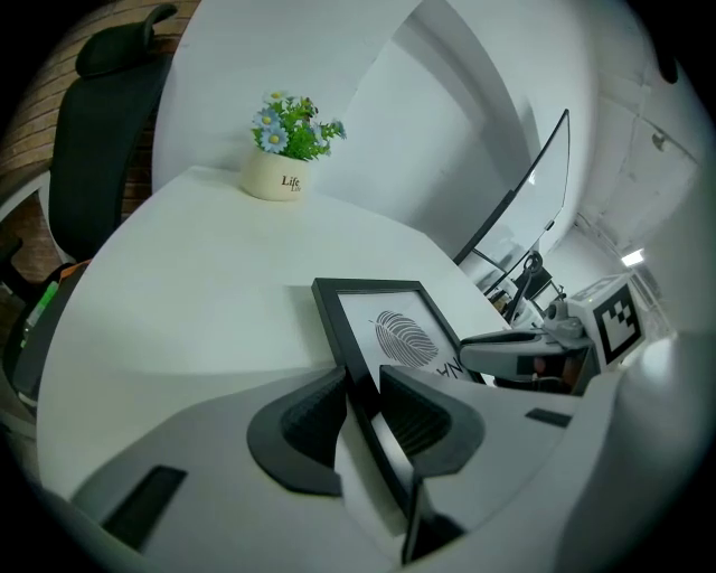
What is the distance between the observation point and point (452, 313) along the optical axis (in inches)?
10.96

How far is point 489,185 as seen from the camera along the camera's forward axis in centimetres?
82.9

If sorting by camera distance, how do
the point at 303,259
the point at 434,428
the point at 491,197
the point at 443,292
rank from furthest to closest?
the point at 491,197 → the point at 443,292 → the point at 303,259 → the point at 434,428

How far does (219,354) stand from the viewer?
84 mm

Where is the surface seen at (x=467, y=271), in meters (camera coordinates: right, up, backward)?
(1.110, 0.134, -1.585)

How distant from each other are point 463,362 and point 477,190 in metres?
1.123

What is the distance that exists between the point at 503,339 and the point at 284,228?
1.020 ft

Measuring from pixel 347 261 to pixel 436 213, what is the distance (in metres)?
0.864

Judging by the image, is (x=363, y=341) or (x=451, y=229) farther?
(x=451, y=229)

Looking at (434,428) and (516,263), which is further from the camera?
(516,263)

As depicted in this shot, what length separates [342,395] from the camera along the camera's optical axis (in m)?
0.091

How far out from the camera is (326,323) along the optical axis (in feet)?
0.424

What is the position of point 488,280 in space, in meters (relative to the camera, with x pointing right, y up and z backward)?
(1.800, 0.055, -2.046)

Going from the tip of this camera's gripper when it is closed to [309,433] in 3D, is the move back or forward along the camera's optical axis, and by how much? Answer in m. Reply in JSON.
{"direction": "back", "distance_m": 0.051}

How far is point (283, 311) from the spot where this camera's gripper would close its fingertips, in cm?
8.0

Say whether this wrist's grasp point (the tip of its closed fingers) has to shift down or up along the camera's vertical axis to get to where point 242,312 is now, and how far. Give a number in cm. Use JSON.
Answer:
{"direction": "up", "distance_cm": 3.2}

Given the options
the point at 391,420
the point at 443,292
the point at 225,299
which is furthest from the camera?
the point at 443,292

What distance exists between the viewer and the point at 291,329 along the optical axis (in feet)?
0.405

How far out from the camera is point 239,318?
10.8 centimetres

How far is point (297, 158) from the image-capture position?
0.796 feet

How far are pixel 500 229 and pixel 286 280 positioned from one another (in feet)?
3.226

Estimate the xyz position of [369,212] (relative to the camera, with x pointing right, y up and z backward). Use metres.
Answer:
(0.030, 0.231, -0.514)

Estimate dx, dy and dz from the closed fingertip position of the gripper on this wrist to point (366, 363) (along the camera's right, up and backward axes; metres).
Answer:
(-0.003, -0.006, -0.009)

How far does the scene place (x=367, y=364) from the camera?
0.119 m

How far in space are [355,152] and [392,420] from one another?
700mm

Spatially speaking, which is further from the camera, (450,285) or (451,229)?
(451,229)

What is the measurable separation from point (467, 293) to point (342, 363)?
423 mm
